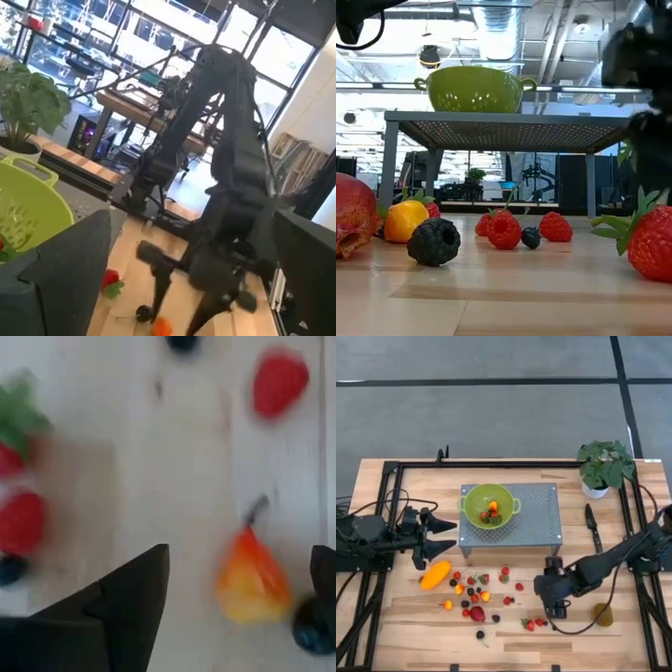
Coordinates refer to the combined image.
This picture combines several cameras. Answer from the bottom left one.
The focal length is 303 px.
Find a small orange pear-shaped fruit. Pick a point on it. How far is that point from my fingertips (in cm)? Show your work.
Where the fingertips would meet: pixel (241, 557), depth ≈ 10.9 cm
Small orange pear-shaped fruit: pixel (251, 583), depth ≈ 11.3 cm
Forward = object depth - fingertip depth = 11.3 - 10.9 = 0.4 cm
Right of the fingertips ≈ 0.4 cm
Down from the fingertips ≈ 1.0 cm
Straight-line distance = √(forward² + right² + down²) = √(0.4² + 0.4² + 1.0²) = 1.1 cm
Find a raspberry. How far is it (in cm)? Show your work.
Location: (280, 382)
Opposite edges: (256, 373), (300, 395)
Apparent size = √((300 - 256)² + (395 - 373)²) = 49 px
True size ≈ 2.2 cm
Depth = focal length · true size / apparent size = 303 · 2.2 / 49 = 13.6 cm
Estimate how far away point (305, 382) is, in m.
0.131
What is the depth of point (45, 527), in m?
0.133
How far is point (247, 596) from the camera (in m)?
0.113
